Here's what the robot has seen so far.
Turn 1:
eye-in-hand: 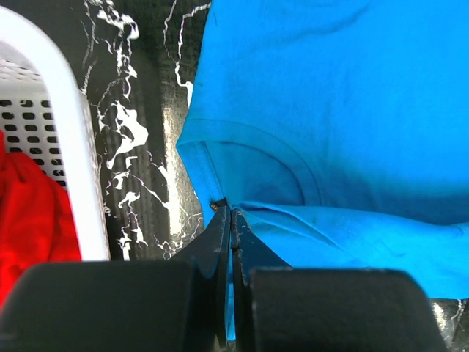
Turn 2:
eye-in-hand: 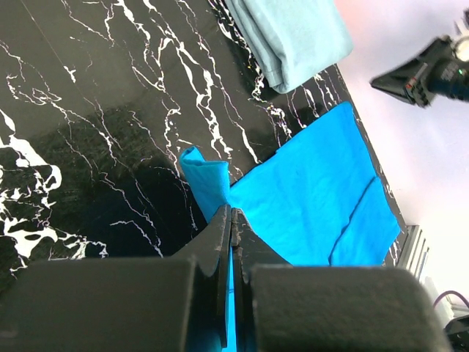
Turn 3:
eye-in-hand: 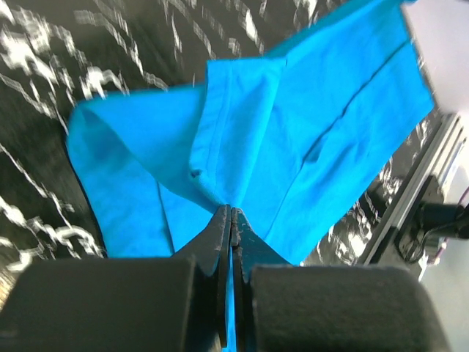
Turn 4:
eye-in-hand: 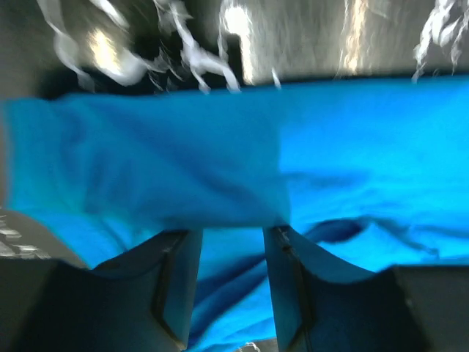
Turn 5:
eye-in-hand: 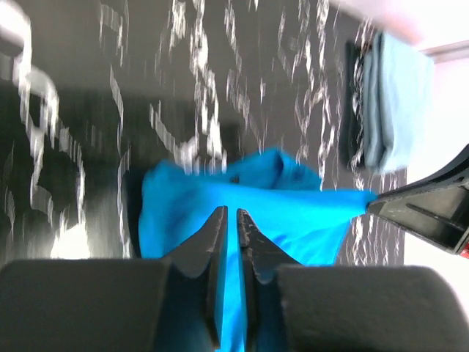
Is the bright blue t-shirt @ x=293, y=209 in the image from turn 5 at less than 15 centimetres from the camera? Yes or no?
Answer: No.
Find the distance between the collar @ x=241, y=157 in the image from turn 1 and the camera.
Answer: Approx. 24.6 centimetres.
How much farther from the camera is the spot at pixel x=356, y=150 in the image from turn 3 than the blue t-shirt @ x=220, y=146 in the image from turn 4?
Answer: 30.0 centimetres.
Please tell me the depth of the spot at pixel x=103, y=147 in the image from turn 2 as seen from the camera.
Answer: Approx. 26.8 centimetres.
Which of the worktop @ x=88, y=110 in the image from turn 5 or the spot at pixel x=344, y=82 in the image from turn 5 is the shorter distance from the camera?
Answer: The worktop @ x=88, y=110 in the image from turn 5.
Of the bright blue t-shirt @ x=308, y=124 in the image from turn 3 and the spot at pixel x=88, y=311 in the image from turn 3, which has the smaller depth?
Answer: The spot at pixel x=88, y=311 in the image from turn 3.
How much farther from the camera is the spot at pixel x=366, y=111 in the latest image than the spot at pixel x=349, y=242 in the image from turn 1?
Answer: 24.1 centimetres.
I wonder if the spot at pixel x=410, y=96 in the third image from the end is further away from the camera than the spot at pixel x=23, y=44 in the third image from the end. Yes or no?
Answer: Yes.
